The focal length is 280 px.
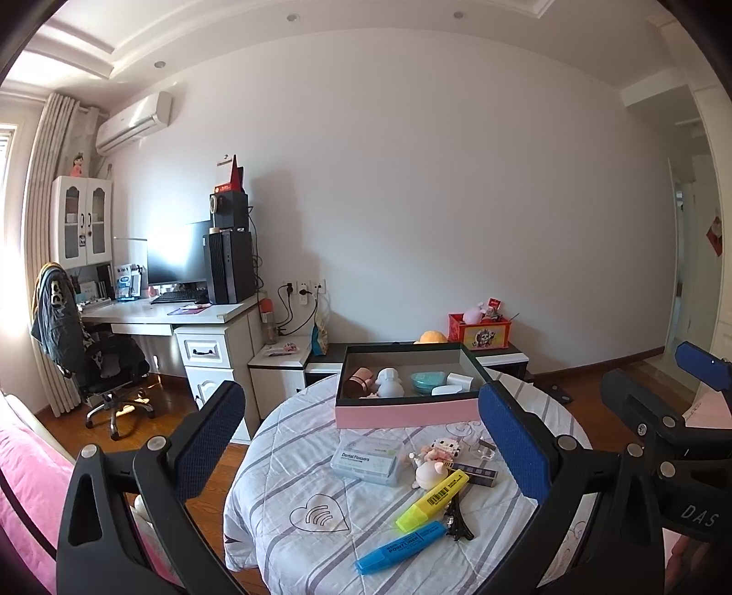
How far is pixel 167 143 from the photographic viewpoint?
1.480 m

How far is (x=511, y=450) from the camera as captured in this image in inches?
2.94

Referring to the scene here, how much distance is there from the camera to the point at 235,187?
1.312m

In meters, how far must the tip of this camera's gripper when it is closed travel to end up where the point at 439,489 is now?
0.245

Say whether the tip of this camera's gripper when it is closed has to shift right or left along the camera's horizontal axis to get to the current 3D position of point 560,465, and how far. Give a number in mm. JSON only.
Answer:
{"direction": "right", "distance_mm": 57}

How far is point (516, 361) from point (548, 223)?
969 mm

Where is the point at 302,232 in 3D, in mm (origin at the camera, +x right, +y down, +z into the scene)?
(-331, -396, 1580)

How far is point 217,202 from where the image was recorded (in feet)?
4.149

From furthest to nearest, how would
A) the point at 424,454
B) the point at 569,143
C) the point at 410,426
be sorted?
1. the point at 569,143
2. the point at 410,426
3. the point at 424,454

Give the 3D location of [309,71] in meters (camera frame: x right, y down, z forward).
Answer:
(-0.328, -1.511, 1.380)

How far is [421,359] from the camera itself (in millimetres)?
652

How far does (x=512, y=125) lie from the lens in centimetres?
140.7

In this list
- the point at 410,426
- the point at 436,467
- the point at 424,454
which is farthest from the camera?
the point at 410,426

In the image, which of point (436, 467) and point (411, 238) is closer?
point (436, 467)

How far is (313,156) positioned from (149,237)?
1.193 m

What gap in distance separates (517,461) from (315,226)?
5.271 ft

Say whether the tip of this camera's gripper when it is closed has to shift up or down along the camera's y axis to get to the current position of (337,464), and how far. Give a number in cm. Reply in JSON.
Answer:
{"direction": "down", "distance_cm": 17.7}

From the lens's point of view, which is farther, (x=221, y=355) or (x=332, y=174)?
(x=332, y=174)

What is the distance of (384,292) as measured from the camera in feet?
5.349

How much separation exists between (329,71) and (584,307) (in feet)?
7.995

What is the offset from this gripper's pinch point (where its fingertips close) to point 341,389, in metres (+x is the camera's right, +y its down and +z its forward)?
(-0.032, 0.120, 0.347)

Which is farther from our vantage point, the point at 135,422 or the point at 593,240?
the point at 593,240

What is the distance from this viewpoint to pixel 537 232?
1.536 m

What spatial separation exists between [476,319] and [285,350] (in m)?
1.058

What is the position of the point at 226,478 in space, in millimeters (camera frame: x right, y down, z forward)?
(-630, 835, 1030)

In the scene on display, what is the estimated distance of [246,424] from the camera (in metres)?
1.249

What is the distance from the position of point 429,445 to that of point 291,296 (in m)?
1.368
